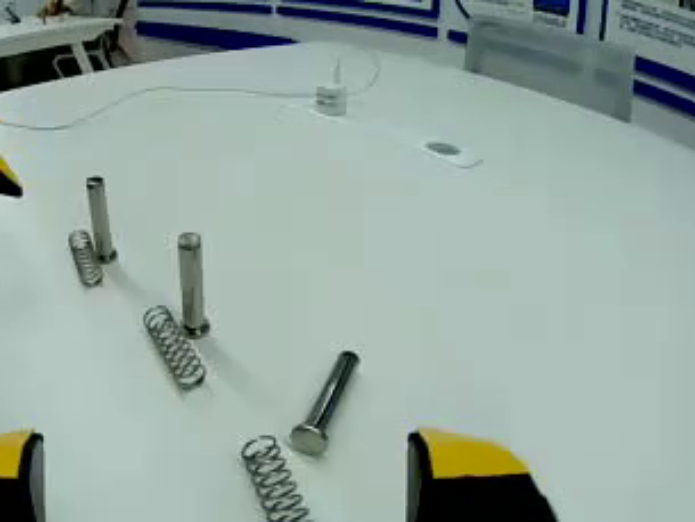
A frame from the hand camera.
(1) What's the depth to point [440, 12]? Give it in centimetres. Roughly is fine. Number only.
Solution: 213
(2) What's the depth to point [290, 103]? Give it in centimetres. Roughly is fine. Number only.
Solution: 65
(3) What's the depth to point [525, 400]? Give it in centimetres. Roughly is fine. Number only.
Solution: 23
